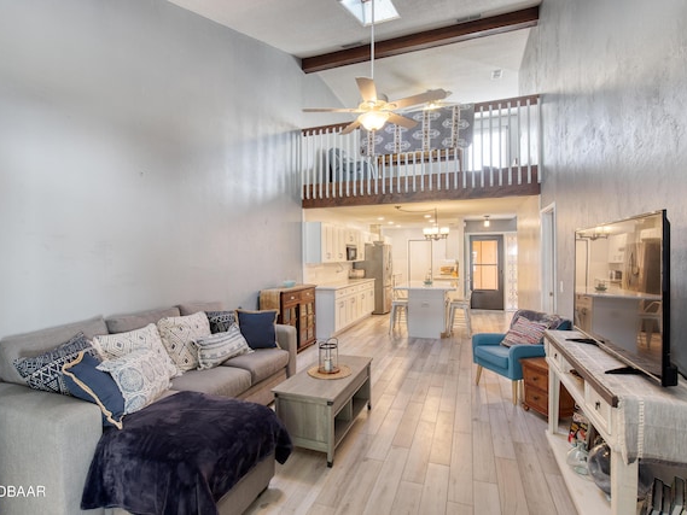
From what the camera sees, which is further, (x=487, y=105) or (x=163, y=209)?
(x=487, y=105)

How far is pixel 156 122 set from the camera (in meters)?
3.46

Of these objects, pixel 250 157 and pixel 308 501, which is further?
pixel 250 157

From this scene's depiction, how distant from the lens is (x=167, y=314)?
129 inches

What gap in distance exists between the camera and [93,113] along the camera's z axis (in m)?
2.89

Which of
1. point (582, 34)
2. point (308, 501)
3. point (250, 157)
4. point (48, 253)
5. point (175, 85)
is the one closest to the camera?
point (308, 501)

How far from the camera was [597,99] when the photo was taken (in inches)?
107

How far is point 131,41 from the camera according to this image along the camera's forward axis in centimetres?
322

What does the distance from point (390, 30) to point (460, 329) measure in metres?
5.34

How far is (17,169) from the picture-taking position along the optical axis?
239 cm

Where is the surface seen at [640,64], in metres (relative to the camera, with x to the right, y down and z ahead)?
(1.69, -1.10, 2.05)

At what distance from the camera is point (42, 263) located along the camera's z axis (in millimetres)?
2527

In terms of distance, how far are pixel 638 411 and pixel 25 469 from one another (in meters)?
2.83

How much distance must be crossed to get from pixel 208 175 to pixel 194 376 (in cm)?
237

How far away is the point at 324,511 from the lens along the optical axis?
6.68 feet

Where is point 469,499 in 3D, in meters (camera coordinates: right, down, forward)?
(0.75, 1.46, 2.15)

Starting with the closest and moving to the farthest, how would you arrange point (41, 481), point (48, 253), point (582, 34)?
1. point (41, 481)
2. point (48, 253)
3. point (582, 34)

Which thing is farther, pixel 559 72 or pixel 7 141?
pixel 559 72

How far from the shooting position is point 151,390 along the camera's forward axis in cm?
227

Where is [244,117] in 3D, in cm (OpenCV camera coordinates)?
(-136, -192, 480)

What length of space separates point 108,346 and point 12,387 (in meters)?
0.56

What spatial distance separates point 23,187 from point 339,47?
5096 millimetres

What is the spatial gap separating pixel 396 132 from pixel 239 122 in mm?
2476
